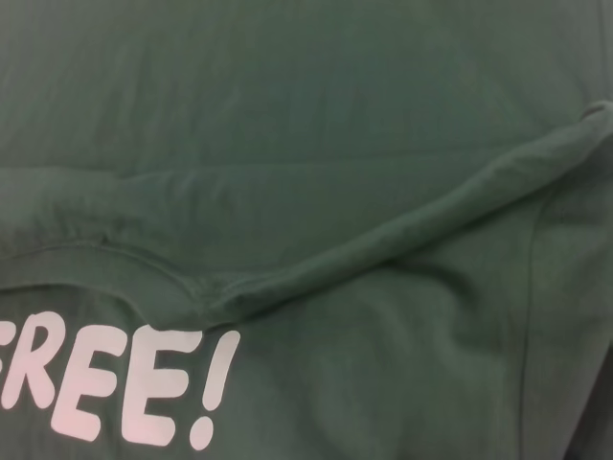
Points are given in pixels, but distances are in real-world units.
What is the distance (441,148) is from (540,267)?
2.75 inches

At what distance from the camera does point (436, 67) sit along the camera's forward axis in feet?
0.919

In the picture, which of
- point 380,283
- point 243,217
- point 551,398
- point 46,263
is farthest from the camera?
point 46,263

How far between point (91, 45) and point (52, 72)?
0.034m

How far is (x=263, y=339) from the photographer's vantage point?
0.256 meters

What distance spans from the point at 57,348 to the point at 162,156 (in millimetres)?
115

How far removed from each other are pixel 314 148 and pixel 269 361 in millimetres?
106

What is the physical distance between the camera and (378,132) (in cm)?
27.8

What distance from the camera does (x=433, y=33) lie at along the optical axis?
11.39 inches

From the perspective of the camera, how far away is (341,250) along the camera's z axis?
253 millimetres

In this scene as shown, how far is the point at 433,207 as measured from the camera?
0.801 ft

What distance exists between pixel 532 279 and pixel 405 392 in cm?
6.5

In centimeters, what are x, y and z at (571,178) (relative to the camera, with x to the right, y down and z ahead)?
(10.2, -2.1, 23.1)

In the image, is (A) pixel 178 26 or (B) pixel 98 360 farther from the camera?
(A) pixel 178 26

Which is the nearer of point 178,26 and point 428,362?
point 428,362

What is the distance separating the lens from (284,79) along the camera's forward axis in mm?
315

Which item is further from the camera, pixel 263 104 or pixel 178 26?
pixel 178 26

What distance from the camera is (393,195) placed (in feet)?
0.858

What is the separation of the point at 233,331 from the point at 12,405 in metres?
0.130

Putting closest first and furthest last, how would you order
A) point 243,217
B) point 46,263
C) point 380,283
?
point 380,283
point 243,217
point 46,263

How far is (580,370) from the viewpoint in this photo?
0.677ft

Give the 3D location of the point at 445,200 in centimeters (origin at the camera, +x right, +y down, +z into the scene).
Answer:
(5.6, -1.3, 24.3)

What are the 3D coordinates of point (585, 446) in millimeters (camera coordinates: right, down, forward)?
(94, 74, 202)
